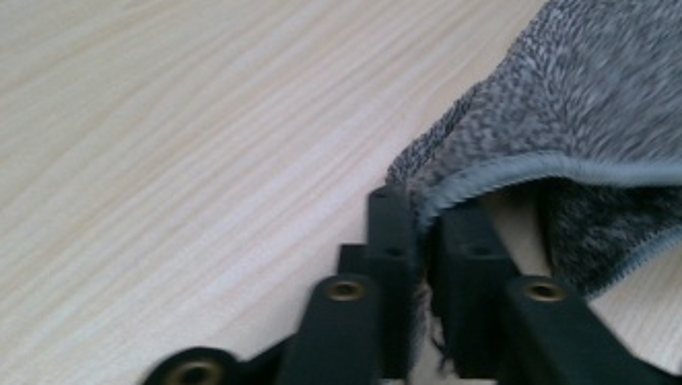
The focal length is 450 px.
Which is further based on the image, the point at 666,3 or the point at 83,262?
the point at 83,262

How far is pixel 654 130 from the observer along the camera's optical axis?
104 mm

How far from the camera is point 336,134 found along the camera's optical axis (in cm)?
19.7

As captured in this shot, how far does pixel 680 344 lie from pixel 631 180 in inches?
3.16

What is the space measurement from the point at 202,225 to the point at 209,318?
0.122 ft

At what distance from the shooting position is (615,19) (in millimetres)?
119

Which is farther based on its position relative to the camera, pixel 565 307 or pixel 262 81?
pixel 262 81

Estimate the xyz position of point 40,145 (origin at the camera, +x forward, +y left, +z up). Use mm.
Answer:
(202, 128, 20)

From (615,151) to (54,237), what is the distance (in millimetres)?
190

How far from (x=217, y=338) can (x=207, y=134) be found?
3.55 inches

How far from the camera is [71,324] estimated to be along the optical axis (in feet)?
0.52

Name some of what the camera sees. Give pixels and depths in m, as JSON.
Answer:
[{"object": "cloth", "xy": [641, 85], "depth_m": 0.110}]

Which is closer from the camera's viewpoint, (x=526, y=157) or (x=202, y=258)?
(x=526, y=157)

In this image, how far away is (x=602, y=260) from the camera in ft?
0.45

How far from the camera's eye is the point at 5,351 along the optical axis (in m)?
0.15

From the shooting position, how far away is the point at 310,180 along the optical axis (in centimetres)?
18.5

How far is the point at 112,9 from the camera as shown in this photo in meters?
0.25

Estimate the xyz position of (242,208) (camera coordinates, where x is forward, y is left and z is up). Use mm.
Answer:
(179, 38, -7)
